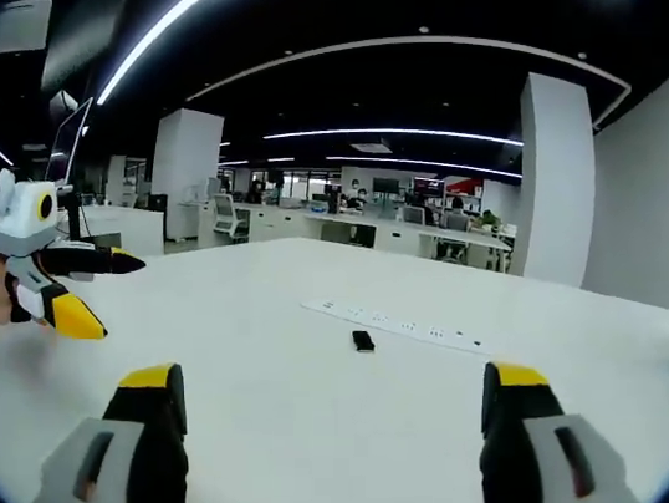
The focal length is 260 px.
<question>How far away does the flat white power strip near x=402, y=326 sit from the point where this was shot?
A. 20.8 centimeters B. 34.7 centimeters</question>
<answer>B.</answer>
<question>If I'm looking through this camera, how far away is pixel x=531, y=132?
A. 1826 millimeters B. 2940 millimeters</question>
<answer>A.</answer>
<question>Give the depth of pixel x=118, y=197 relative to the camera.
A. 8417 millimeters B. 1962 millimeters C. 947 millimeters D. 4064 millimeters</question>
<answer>D.</answer>
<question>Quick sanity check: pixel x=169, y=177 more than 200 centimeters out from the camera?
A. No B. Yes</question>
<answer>B.</answer>
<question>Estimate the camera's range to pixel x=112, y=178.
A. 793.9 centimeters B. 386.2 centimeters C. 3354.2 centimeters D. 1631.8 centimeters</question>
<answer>B.</answer>
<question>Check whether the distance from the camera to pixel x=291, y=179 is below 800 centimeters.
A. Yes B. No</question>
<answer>A.</answer>
